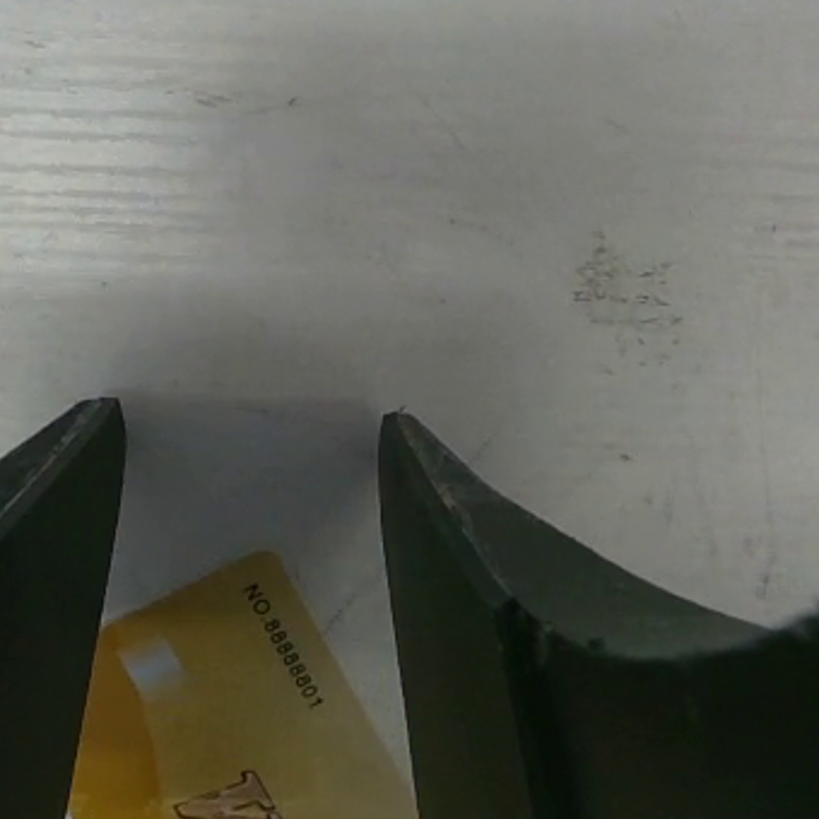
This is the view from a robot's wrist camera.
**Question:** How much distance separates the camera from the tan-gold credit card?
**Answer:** 0.162 m.

